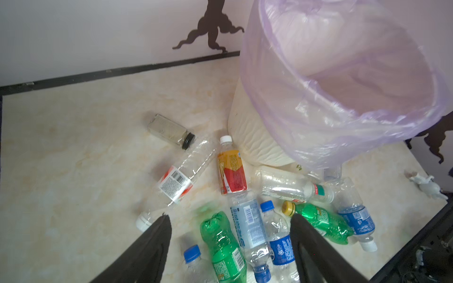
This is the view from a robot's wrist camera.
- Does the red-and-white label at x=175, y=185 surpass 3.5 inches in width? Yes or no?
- no
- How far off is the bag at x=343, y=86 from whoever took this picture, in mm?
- 345 millimeters
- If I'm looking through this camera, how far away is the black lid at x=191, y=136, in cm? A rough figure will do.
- 39 centimeters
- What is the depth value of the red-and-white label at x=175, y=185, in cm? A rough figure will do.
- 32 centimeters
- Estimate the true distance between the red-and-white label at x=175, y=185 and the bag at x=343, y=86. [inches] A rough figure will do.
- 16 inches
